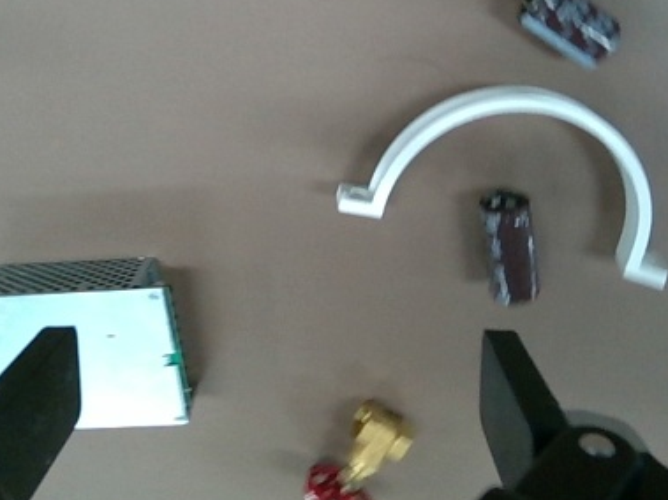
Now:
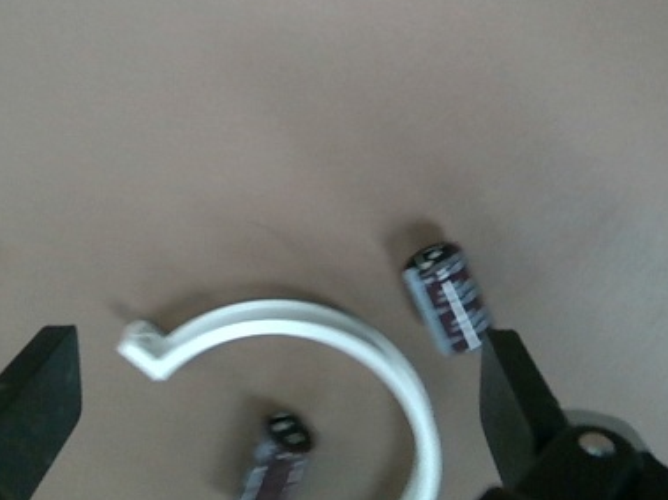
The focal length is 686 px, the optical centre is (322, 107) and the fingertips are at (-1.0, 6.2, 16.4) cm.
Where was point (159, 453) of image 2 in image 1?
[414, 274]
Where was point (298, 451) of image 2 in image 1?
[520, 212]
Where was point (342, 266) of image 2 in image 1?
[470, 50]
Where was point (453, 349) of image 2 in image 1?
[597, 59]
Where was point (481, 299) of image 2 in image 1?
[594, 7]
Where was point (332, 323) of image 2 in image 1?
[486, 97]
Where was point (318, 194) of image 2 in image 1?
[417, 6]
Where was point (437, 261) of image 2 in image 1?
out of view
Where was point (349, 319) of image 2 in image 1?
[500, 88]
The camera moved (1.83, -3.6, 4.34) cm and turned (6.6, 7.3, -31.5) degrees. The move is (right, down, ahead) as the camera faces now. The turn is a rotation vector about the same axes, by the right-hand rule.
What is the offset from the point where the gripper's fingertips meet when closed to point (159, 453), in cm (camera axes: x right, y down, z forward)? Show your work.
Same point in image 1: (414, 274)
Lens distortion: small
With the camera's turn undone = (414, 274) rotated by (-6.6, -7.3, 31.5) degrees = (206, 358)
Parallax in y = 358 - 453 = -95 px
Pixels from centre = 358 - 107 = 251 px
Depth = (focal length · move down - pixels from centre · move ahead) / parallax = (686 · (-3.6) - 251 · 4.34) / (-95) = (-2469.6 - 1089.34) / (-95) = -3558.94 / (-95) = 37.5 cm
Right of the camera ≈ -9.0 cm
Down from the camera ≈ 19.1 cm
Offset = (right, down, depth) - fingertips = (-9.0, 19.1, 37.5) - (-1.0, 6.2, 16.4) = (-8.0, 12.9, 21.1) cm
Between the fingers? no
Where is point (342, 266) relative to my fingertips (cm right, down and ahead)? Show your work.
Same point in image 1: (470, 50)
Lens distortion: small
With the camera's turn undone = (470, 50) rotated by (-6.6, -7.3, 31.5) degrees = (372, 187)
Parallax in y = 187 - 266 = -79 px
Pixels from centre = 187 - 107 = 80 px
Depth = (focal length · move down - pixels from centre · move ahead) / parallax = (686 · (-3.6) - 80 · 4.34) / (-79) = (-2469.6 - 347.2) / (-79) = -2816.8 / (-79) = 35.7 cm
Right of the camera = (x - centre x) · depth / focal length = (342 - 322) · 35.7 / 686 = 1.0 cm
Down from the camera = (y - centre y) · depth / focal length = (266 - 107) · 35.7 / 686 = 8.3 cm
Offset = (right, down, depth) - fingertips = (1.0, 8.3, 35.7) - (-1.0, 6.2, 16.4) = (2.0, 2.1, 19.3) cm
Between the fingers? no
